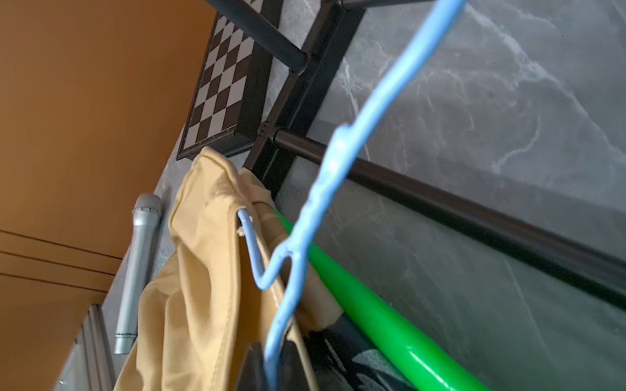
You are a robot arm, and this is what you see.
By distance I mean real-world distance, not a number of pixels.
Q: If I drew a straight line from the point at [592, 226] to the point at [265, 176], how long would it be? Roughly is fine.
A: Around 261mm, point to point.
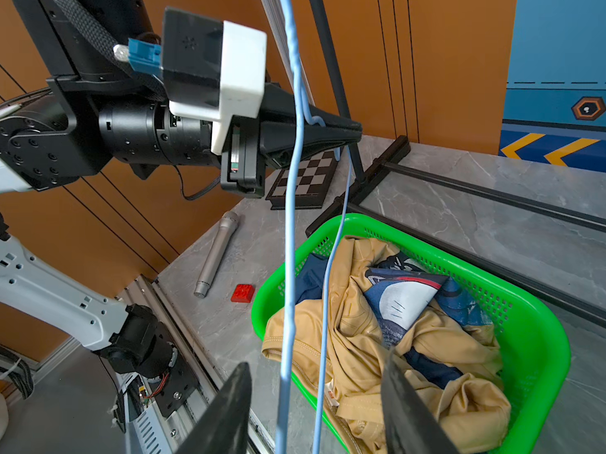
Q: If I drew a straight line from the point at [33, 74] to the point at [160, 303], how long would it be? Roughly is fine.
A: Around 504mm, point to point.
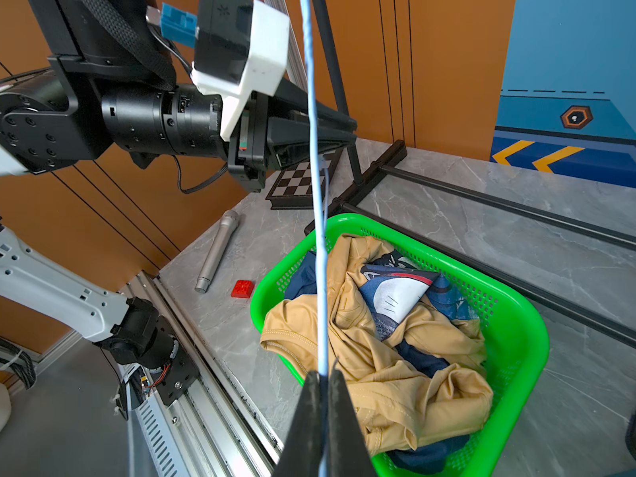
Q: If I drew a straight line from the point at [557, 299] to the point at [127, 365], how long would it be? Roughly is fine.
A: Around 775mm, point to point.
